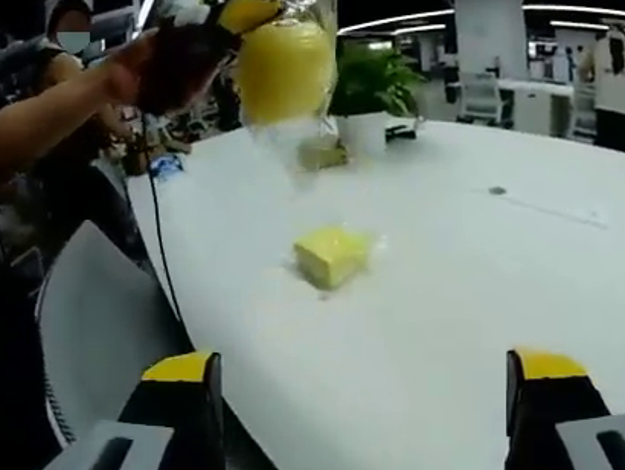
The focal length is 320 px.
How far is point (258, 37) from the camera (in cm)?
19.4
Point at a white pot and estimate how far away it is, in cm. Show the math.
Pixel: (362, 131)
Opposite edges: (339, 134), (384, 134)
Size in the image = 384 - 339 = 45 px
Actual size ≈ 13.0 cm
Depth = focal length · actual size / size in the image = 320 · 13.0 / 45 = 92.4 cm
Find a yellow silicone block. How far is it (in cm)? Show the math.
Pixel: (331, 254)
Opposite edges: (305, 274), (355, 234)
Size in the image = √((355 - 305)² + (274 - 234)²) = 64 px
Actual size ≈ 8.8 cm
Depth = focal length · actual size / size in the image = 320 · 8.8 / 64 = 44.0 cm
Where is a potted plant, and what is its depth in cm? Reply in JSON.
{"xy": [375, 83], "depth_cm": 81.6}
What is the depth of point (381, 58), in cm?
80.8
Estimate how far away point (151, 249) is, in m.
0.550
